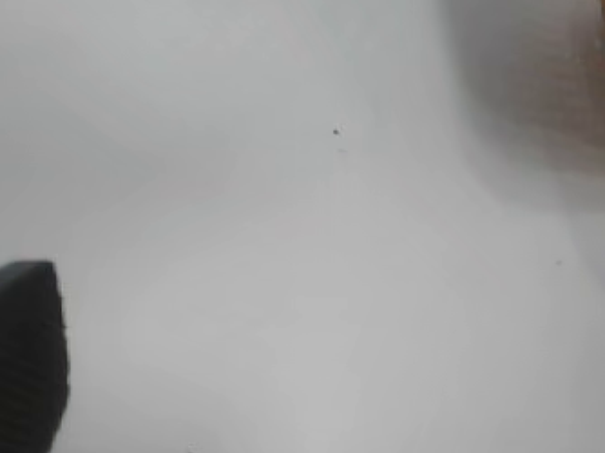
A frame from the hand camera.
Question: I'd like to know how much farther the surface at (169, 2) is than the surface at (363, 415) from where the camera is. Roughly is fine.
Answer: 12 cm

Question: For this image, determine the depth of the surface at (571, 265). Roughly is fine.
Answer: 43 cm

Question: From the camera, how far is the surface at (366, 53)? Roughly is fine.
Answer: 50 cm

